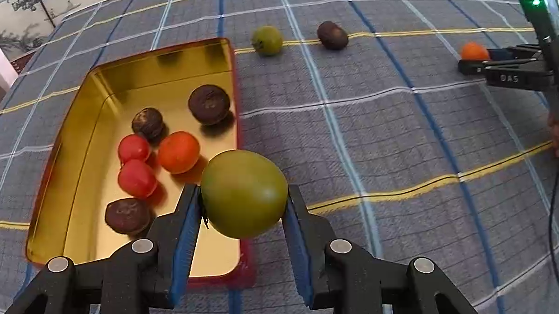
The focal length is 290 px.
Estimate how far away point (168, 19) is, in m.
0.459
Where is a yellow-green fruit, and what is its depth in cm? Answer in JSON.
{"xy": [244, 189], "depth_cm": 9.5}
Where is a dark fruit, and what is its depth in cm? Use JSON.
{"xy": [208, 103], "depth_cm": 26.4}
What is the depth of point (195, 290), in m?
0.176
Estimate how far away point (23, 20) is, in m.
1.138
